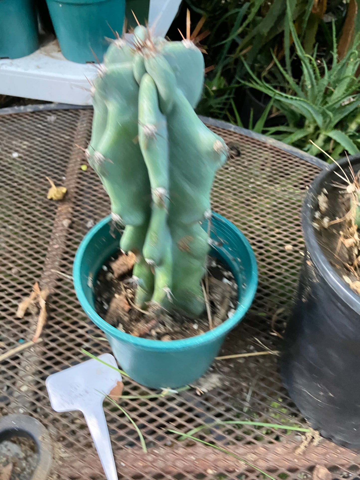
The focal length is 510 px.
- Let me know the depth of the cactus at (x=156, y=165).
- 32.2 cm
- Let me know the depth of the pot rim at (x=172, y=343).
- 37.5 cm
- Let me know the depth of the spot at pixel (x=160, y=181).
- 32.5 cm
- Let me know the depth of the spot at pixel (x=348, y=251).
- 38.4 cm
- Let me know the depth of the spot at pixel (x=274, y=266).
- 53.5 cm
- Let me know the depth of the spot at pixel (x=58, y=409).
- 43.1 cm
